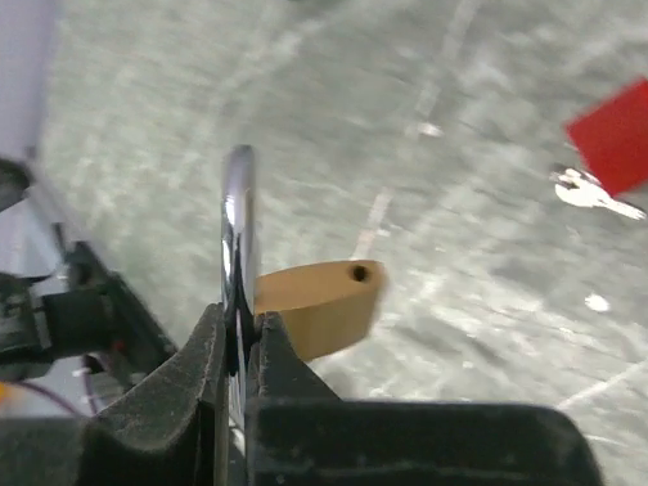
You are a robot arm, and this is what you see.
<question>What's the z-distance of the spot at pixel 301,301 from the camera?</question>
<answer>189 mm</answer>
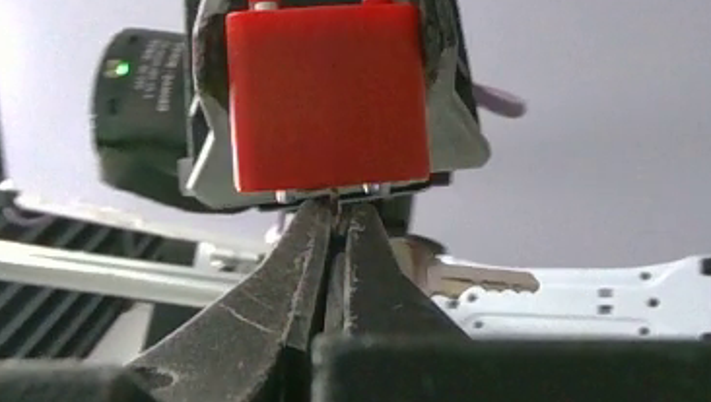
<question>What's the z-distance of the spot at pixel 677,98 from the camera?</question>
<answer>760 mm</answer>
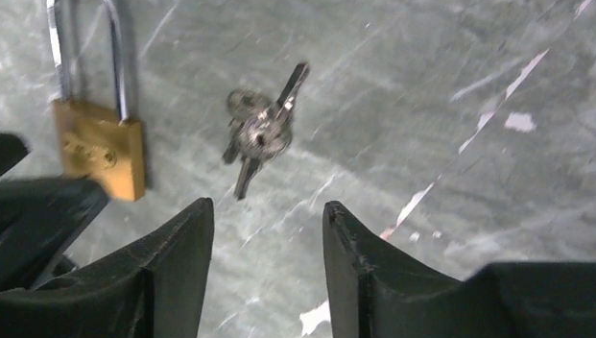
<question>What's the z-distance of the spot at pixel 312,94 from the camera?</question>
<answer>167 mm</answer>
